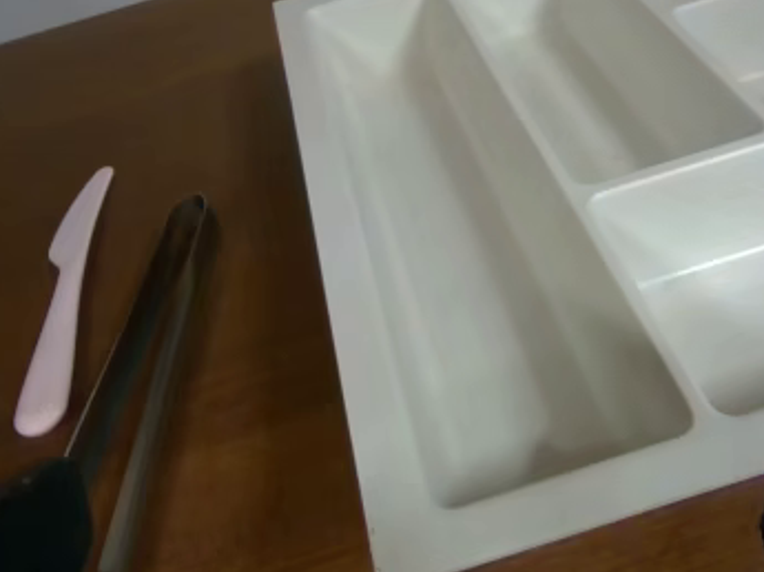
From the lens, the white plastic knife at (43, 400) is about 29 cm away.
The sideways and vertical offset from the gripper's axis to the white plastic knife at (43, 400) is 16 cm left and 12 cm down.
